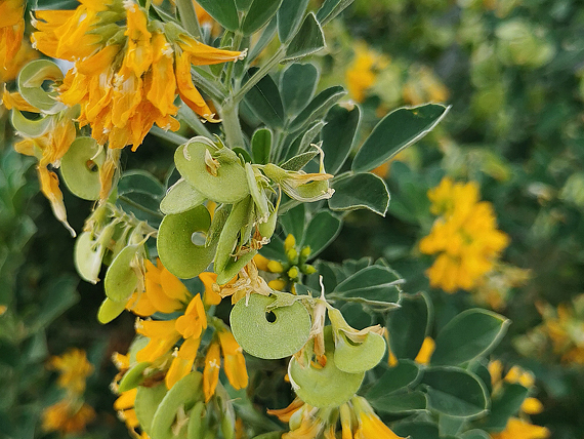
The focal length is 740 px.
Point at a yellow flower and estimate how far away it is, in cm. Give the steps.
Location: (122, 63)
Edges: (56, 10), (208, 118)
Span in the image = sqrt((208 - 56)^2 + (118 - 10)^2) = 186 px
True span: about 2.6 cm
Distance = focal length * true span / span in the image = 740 * 2.6 / 186 = 10.3 cm
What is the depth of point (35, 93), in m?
0.124
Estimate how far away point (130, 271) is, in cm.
12.2
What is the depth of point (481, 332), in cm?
16.3
